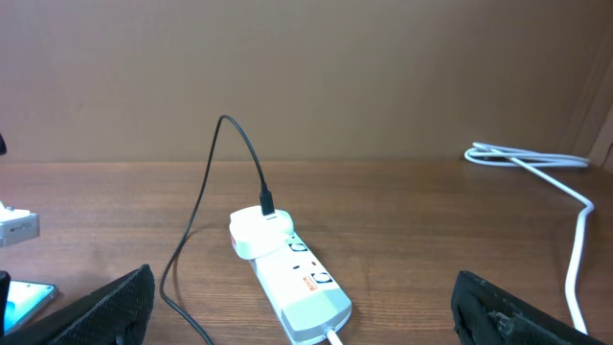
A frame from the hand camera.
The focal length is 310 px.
[request] Q: how far are the fingertips from the phone?
A: 18.0cm
B: 37.4cm
C: 8.6cm
D: 77.8cm
[reply] B
